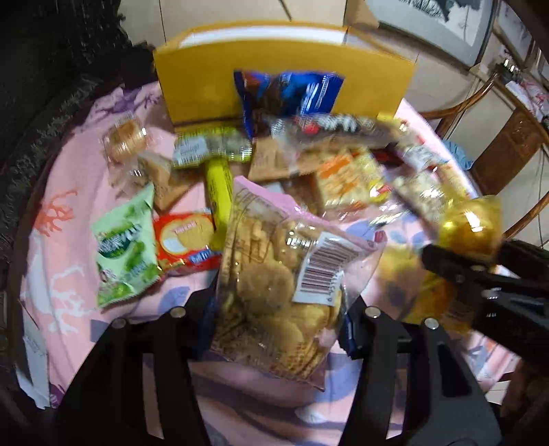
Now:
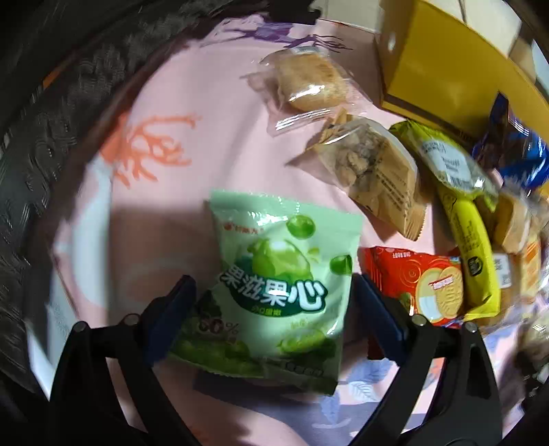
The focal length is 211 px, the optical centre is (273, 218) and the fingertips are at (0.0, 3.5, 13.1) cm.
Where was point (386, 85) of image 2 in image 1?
[170, 117]
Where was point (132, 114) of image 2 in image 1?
[45, 196]
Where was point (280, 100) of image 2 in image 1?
[112, 160]
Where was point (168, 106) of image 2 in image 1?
[63, 185]
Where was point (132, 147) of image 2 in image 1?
[48, 215]
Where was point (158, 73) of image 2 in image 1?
[56, 162]
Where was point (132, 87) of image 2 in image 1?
[44, 177]
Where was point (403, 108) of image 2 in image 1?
[188, 125]
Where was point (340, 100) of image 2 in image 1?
[139, 146]
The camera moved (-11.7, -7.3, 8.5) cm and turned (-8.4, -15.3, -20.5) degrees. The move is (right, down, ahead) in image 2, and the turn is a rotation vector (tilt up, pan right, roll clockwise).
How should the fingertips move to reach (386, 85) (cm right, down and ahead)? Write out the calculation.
In image 1: (170, 117)
Lens distortion: too large to triangulate
Depth ≈ 15.0 cm
Right of the camera ≈ 10.7 cm
Down from the camera ≈ -12.7 cm
Offset = (right, down, depth) − fingertips = (10.7, -12.7, 15.0) − (0.0, 3.5, 13.1) = (10.7, -16.2, 1.9) cm
Is that point where the fingertips would close? no
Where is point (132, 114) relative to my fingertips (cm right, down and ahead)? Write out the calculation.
In image 1: (45, 196)
Lens distortion: too large to triangulate
Depth ≈ 15.5 cm
Right of the camera ≈ -13.9 cm
Down from the camera ≈ -10.3 cm
Offset = (right, down, depth) − fingertips = (-13.9, -10.3, 15.5) − (0.0, 3.5, 13.1) = (-13.9, -13.8, 2.4) cm
Is that point where the fingertips would close? no
